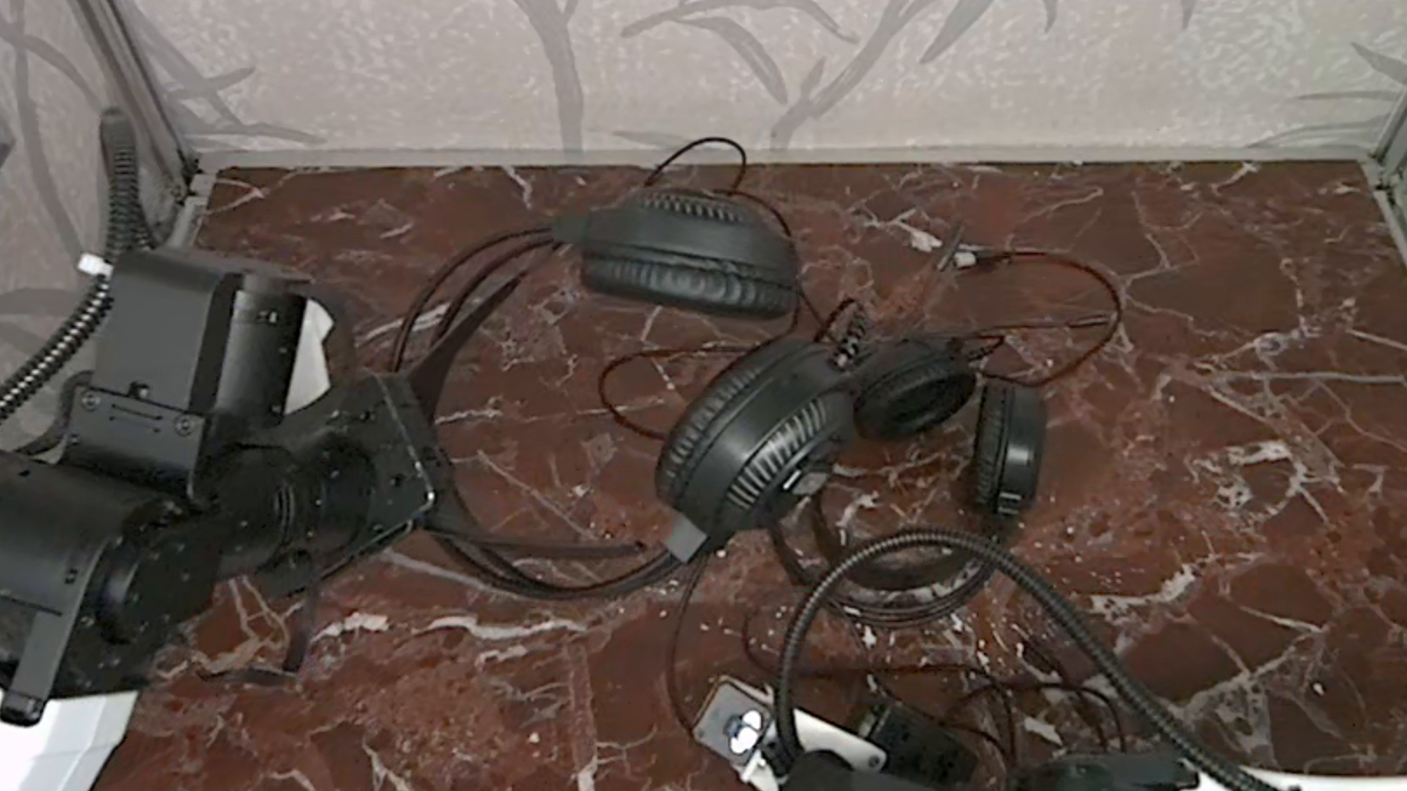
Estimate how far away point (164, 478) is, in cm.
44.5
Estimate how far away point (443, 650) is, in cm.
92.7
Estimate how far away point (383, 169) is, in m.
1.233
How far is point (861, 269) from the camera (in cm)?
116.0
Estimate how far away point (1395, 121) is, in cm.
124.0
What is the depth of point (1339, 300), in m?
1.138
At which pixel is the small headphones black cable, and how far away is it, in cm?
(965, 258), 115.1 cm
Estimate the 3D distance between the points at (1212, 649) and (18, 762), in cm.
79.5
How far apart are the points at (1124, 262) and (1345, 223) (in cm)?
22.1
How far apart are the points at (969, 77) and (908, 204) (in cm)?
13.4
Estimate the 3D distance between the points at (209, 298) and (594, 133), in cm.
82.5
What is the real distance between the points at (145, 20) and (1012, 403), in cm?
82.1
